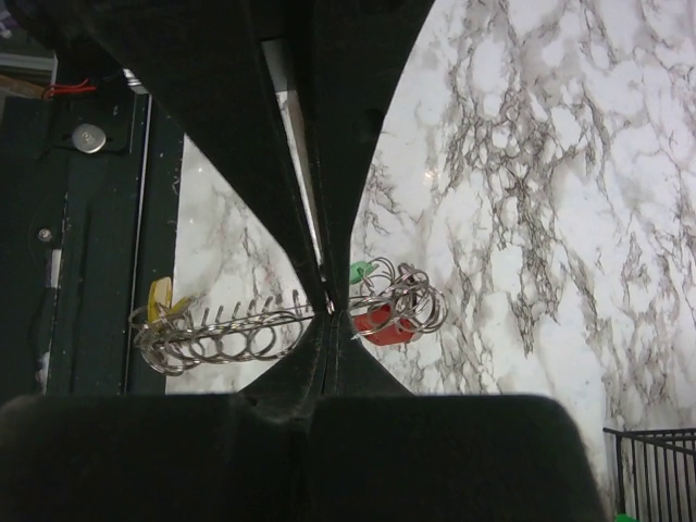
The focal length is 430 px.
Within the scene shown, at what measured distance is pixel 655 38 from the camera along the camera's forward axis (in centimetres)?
59.2

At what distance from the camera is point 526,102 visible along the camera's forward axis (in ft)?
1.736

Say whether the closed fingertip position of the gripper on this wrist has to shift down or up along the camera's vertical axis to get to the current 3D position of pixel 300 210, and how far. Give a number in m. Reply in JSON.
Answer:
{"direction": "up", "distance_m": 0.034}

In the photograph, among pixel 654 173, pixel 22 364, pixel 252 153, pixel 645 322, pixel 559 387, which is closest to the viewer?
pixel 252 153

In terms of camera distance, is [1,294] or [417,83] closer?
[1,294]

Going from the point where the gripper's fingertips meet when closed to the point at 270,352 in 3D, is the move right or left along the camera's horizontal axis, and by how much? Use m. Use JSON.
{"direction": "left", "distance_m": 0.073}

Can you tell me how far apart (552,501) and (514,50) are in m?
0.617

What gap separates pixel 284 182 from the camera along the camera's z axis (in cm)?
10.2

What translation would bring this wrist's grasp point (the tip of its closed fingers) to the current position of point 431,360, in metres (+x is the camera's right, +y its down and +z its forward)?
(0.091, 0.083, 0.301)

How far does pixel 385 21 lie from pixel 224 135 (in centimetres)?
3.7

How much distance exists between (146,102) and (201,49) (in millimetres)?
435

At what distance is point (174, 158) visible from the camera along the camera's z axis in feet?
1.422

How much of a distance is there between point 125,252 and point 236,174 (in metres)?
0.365

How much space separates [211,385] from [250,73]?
1.244 feet

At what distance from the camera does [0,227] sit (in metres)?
0.386

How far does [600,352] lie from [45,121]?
2.101ft

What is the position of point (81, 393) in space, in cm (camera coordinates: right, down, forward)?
(-24.3, 11.7, 38.0)

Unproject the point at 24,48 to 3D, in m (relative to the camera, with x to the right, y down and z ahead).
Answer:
(-0.322, -0.212, 0.417)

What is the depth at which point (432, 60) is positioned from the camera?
0.511 m

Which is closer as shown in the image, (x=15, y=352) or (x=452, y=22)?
(x=15, y=352)

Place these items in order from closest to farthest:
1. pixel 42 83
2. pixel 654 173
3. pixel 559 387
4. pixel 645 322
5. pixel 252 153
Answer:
1. pixel 252 153
2. pixel 42 83
3. pixel 559 387
4. pixel 645 322
5. pixel 654 173

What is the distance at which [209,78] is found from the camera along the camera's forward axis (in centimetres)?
7.2

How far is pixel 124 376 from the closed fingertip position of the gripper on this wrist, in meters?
0.325

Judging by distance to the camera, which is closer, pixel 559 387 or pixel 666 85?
pixel 559 387

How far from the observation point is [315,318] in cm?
13.4

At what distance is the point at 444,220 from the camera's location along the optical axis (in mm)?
480

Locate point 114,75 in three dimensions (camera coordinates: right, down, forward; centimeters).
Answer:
(-23.7, -18.8, 42.4)
